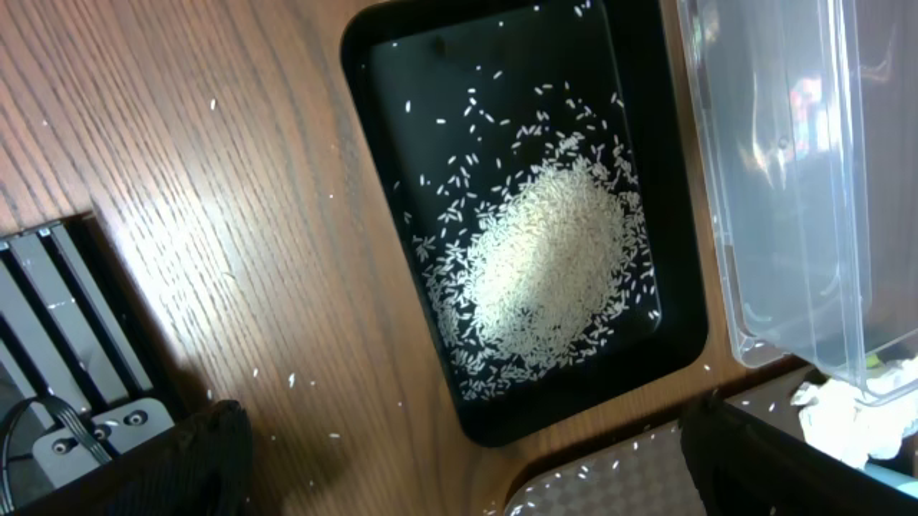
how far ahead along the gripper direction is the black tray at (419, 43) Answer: ~23.6 centimeters
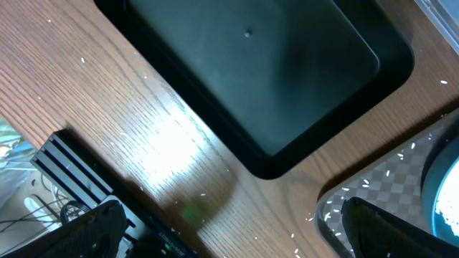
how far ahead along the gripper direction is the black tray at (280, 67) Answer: ~18.8 centimeters
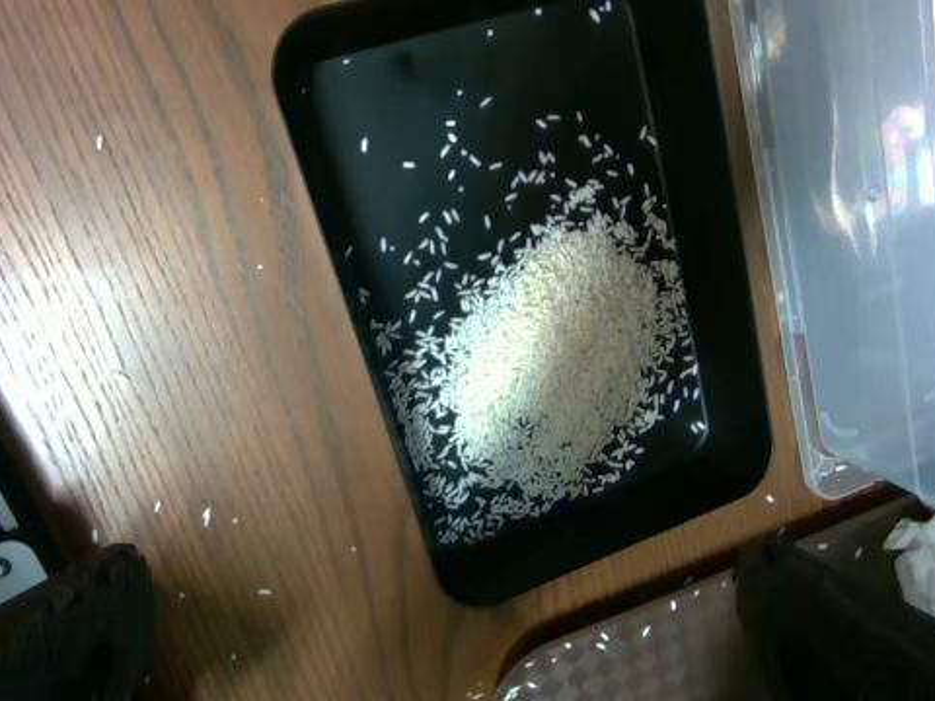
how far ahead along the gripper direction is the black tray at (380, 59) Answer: ~23.7 centimeters
